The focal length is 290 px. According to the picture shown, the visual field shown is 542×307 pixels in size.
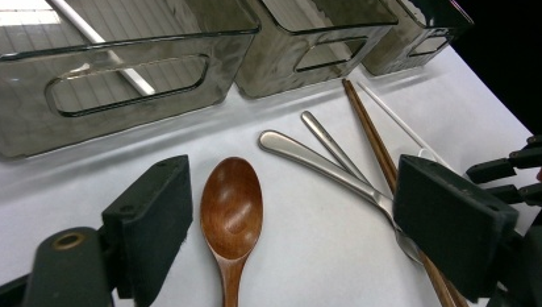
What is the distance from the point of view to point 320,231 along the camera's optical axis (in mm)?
216

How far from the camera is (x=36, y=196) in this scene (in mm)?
153

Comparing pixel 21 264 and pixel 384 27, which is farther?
pixel 384 27

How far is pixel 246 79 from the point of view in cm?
23.5

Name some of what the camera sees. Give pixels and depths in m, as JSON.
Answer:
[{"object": "wooden spoon", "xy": [230, 211], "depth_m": 0.180}]

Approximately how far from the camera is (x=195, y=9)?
0.761 ft

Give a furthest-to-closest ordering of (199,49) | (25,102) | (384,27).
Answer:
(384,27) > (199,49) > (25,102)

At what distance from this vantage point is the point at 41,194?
6.08 inches

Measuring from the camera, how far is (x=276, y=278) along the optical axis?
0.610 ft

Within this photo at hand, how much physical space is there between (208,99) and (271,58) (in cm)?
5.6

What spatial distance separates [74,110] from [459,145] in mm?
408

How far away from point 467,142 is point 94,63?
16.40 inches

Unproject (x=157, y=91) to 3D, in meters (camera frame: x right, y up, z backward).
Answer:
(-0.085, 0.046, -0.213)

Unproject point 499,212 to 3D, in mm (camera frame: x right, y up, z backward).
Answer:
(52, -13, -64)

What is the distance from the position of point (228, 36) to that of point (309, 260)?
157 millimetres

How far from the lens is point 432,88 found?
1.319 ft

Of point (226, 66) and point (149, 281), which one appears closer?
point (149, 281)

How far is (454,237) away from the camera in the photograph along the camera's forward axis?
74 mm
